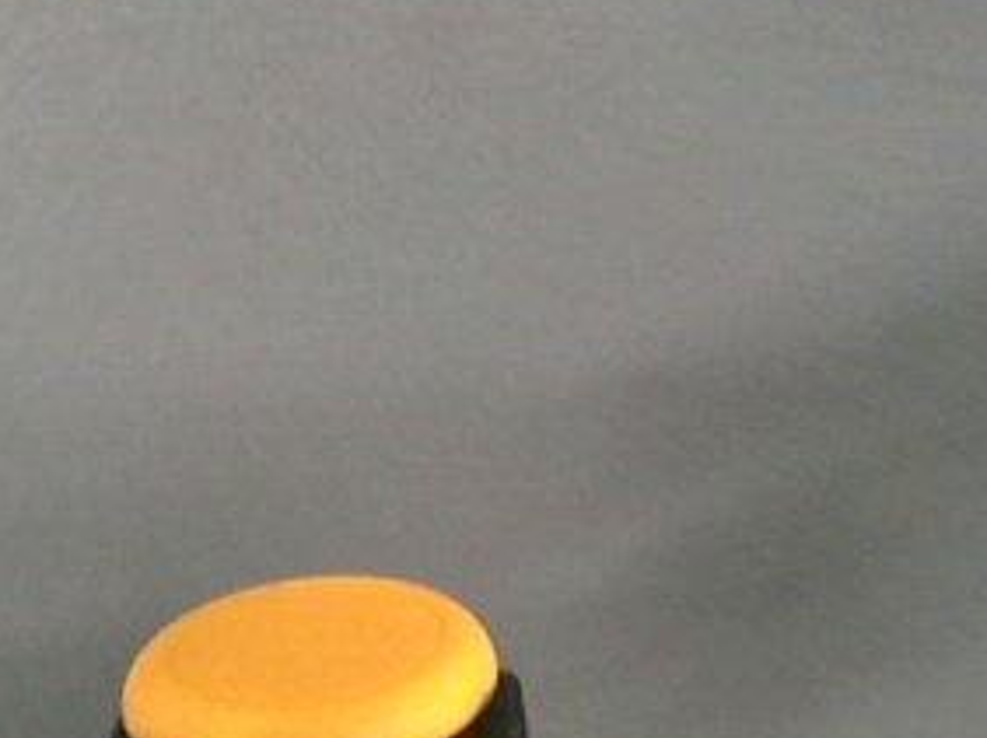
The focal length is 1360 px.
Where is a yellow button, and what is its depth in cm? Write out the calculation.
Pixel: (295, 690)
Opposite edges: (124, 694), (491, 694)
Size in the image = 491 - 124 = 367 px
True size: about 3.8 cm
Depth = focal length * true size / size in the image = 1360 * 3.8 / 367 = 14.1 cm
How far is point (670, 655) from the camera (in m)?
0.27
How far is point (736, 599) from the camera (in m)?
0.27
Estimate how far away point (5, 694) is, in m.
0.28
